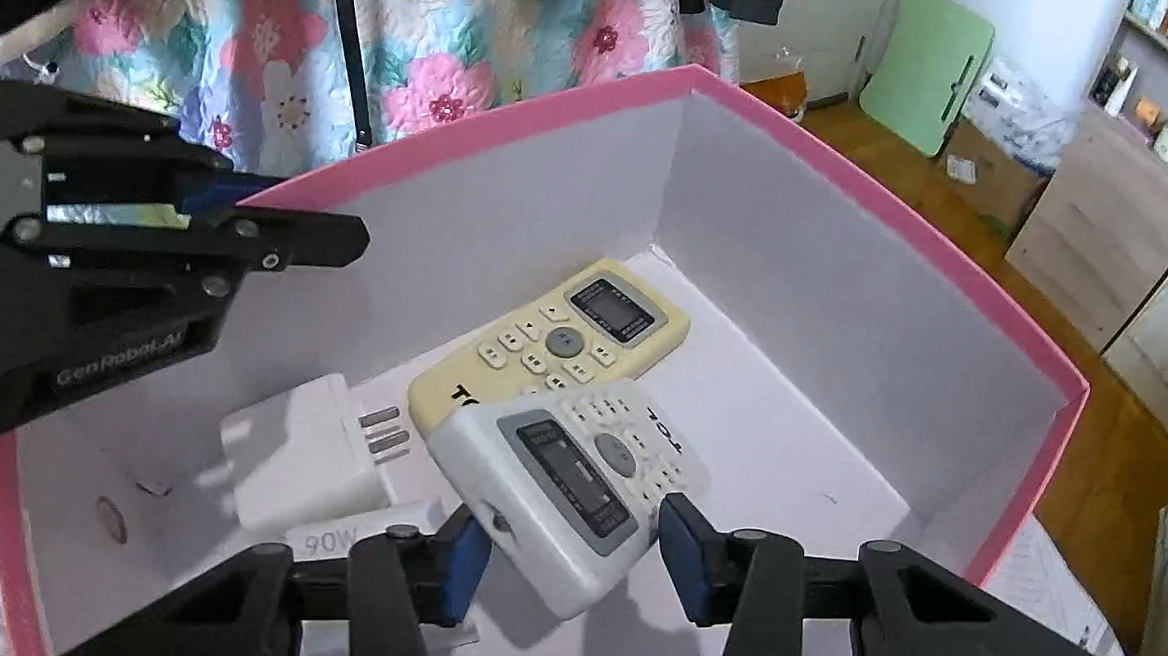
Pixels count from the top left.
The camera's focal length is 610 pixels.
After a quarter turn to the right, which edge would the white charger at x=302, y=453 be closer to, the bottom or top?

top

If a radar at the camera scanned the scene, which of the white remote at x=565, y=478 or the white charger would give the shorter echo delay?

the white remote

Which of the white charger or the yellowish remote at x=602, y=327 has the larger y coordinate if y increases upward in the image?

the yellowish remote

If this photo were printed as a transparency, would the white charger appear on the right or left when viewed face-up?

left

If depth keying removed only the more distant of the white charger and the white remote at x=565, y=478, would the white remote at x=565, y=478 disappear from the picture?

no

